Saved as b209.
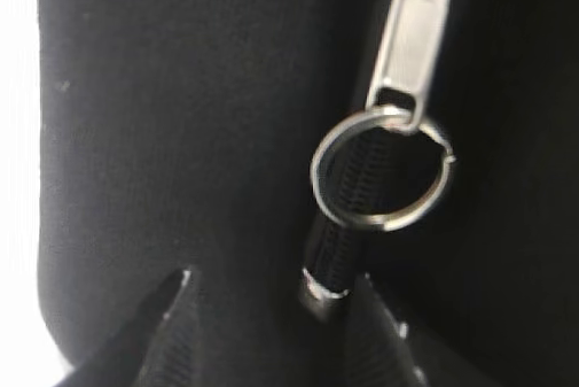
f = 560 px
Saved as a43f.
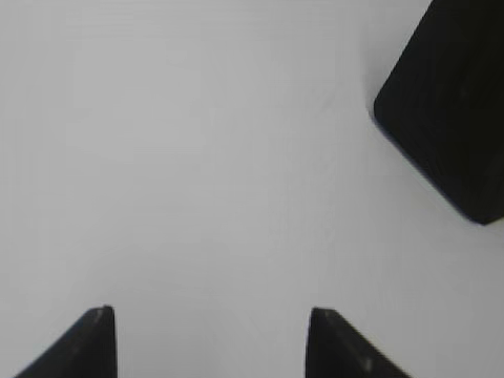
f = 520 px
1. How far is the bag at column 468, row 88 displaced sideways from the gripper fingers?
201 millimeters to the right
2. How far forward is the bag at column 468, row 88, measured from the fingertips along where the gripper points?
308 millimeters
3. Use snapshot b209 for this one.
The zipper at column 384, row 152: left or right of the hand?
right
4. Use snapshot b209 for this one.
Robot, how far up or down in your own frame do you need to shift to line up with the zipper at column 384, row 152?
41 millimeters up
